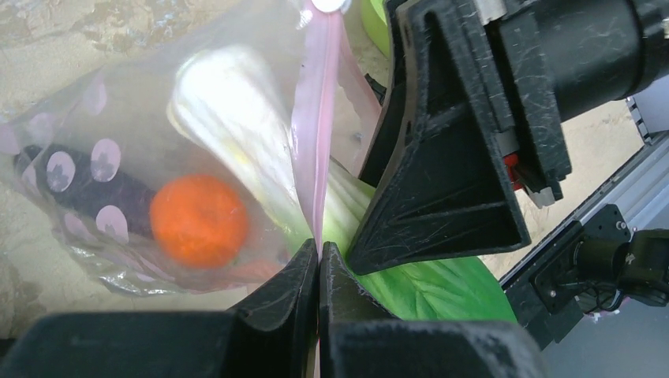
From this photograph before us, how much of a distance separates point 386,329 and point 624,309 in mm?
711

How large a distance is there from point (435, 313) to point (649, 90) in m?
0.672

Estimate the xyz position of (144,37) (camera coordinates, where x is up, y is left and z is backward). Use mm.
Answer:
(157, 199, -346)

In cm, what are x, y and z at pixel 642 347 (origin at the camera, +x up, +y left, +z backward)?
(-25.9, -50.0, -55.6)

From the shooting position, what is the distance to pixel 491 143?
0.118m

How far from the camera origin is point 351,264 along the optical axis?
6.52 inches

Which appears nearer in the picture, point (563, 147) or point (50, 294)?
point (563, 147)

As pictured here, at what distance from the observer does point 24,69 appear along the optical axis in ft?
1.036

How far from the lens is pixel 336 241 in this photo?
16.7 cm

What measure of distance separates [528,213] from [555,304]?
0.142 m

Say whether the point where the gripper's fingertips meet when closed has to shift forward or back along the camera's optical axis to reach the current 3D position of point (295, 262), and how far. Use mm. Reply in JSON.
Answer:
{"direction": "back", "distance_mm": 38}

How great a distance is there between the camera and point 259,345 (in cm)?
4.3

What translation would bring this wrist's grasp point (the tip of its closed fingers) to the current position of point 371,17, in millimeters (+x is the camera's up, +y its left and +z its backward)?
(206, -42, -207)

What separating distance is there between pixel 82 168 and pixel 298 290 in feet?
1.012

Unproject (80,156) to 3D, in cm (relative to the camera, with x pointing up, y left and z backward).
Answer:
(3.1, 23.4, -30.6)

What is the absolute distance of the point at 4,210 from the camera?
0.311m

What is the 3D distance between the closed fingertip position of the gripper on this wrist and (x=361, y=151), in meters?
0.277

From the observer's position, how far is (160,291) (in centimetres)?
34.5

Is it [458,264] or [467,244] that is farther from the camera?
[458,264]

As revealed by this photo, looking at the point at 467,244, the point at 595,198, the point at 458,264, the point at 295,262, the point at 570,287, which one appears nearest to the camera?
the point at 295,262

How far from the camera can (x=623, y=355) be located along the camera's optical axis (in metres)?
0.544

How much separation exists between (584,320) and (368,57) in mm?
511

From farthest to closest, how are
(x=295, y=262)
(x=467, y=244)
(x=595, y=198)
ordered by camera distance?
1. (x=595, y=198)
2. (x=467, y=244)
3. (x=295, y=262)

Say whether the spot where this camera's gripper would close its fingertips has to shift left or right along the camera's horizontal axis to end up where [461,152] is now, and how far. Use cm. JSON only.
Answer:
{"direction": "right", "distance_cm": 5.4}

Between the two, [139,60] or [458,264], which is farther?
[139,60]

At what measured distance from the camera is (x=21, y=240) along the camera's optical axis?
315mm
